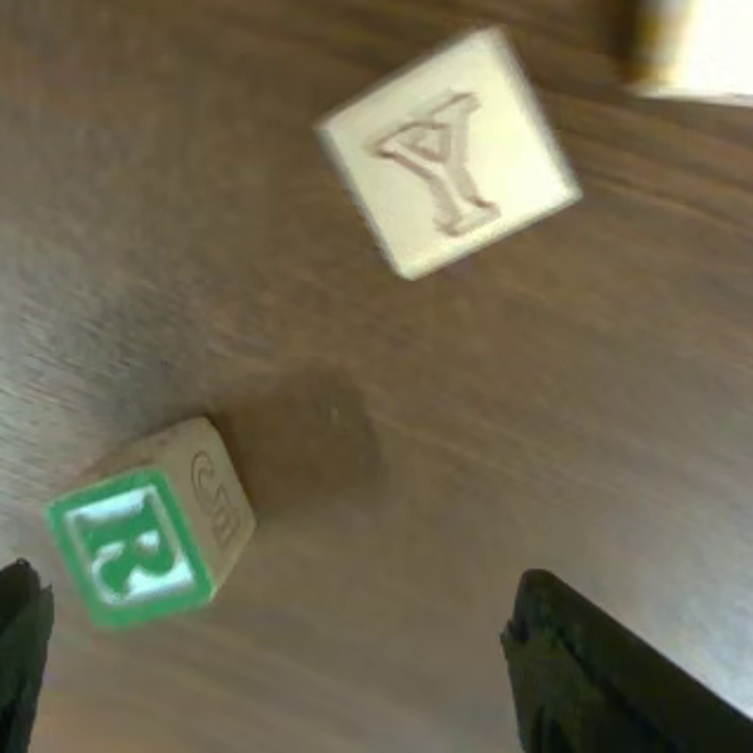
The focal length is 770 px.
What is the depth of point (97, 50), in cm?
16.5
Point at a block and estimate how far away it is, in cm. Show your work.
Pixel: (440, 147)
Edges: (357, 200), (538, 109)
Span in pixels = sqrt((538 - 357)**2 + (200 - 109)**2) = 203 px
Real span ~ 3.1 cm
Distance = focal length * real span / span in pixels = 770 * 3.1 / 203 = 11.8 cm
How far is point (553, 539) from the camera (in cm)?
16.4
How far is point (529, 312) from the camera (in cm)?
15.5
